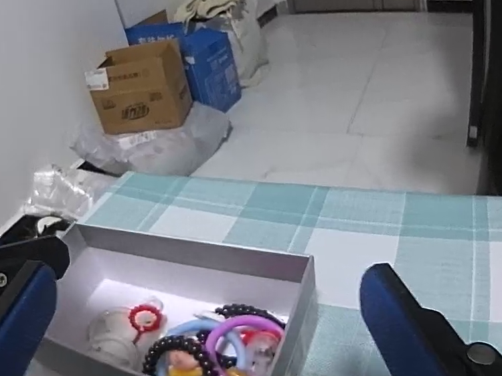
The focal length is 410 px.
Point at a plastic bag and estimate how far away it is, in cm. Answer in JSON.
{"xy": [160, 152], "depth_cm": 113.5}
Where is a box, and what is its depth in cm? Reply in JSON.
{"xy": [138, 85], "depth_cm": 116.4}
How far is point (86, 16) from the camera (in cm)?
124.0
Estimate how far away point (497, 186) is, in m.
0.450
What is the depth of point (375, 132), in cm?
118.0
